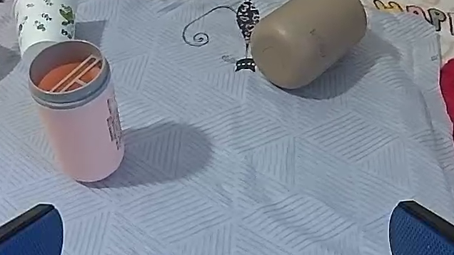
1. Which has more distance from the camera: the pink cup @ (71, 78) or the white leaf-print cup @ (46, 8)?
The white leaf-print cup, I'd say.
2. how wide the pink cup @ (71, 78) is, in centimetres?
Looks like 5.7 centimetres.
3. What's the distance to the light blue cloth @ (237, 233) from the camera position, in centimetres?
Depth: 41.2 centimetres.
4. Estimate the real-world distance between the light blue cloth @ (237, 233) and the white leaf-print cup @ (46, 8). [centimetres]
They're about 29.4 centimetres apart.
